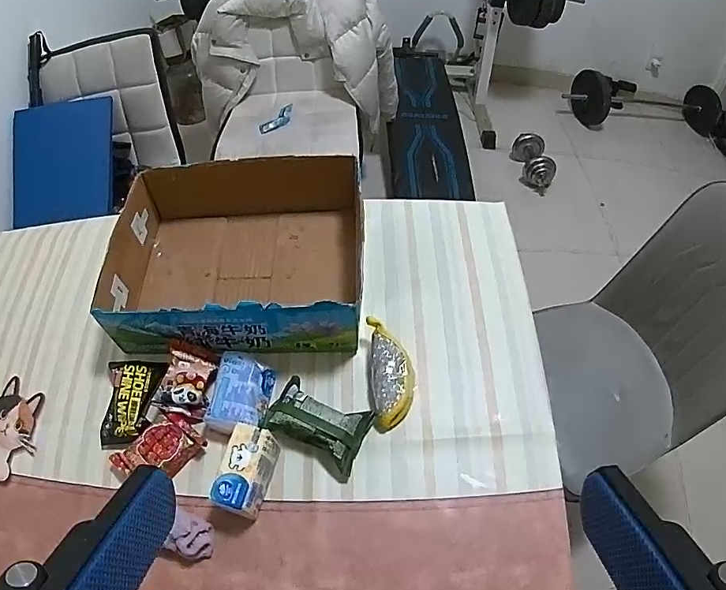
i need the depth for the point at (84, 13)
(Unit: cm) around 120.4 cm
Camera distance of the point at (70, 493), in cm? around 50.1 cm
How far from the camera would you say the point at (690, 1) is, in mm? around 1725 mm
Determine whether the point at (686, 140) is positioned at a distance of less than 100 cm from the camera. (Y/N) N
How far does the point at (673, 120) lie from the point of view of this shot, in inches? around 88.5 in
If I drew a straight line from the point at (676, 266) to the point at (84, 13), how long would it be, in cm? around 179.8 cm
